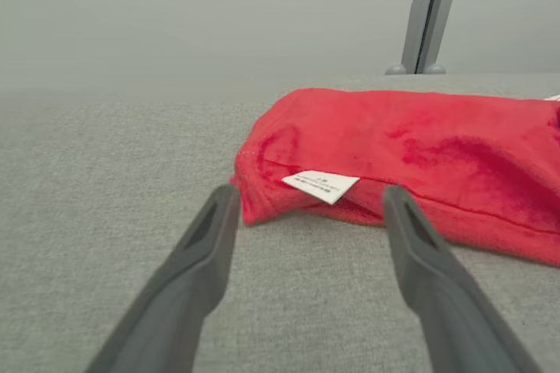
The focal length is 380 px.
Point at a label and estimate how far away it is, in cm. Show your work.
Position in the image: (321, 184)
Endpoints: (282, 181), (347, 191)
Apparent span = sqrt((347 - 282)^2 + (191 - 181)^2) = 66 px
Physical span: about 3.3 cm
Distance = focal length * physical span / apparent span = 380 * 3.3 / 66 = 19.0 cm
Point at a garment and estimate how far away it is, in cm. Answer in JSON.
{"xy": [448, 159], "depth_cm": 19.7}
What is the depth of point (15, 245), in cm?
18.2
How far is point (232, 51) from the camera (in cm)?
62.0
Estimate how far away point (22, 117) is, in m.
0.29
